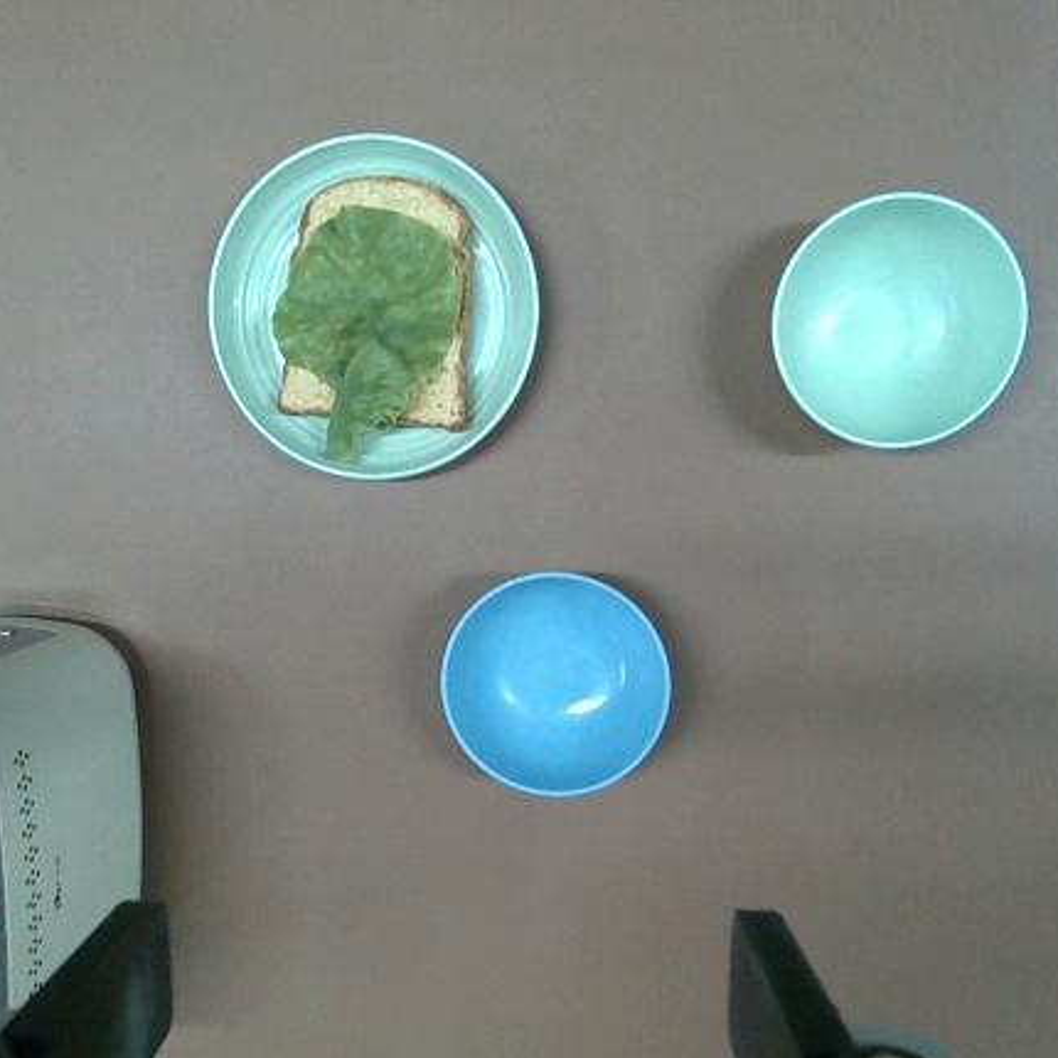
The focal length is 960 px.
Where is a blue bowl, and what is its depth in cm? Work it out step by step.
Pixel: (557, 687)
Edge pixels: (474, 602), (636, 764)
Apparent size = sqrt((636 - 474)^2 + (764 - 602)^2) = 229 px
Actual size: about 13.8 cm
Depth = focal length * actual size / apparent size = 960 * 13.8 / 229 = 57.9 cm
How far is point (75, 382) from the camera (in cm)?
61.2
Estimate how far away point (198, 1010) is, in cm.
67.3
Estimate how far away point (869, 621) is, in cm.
59.3
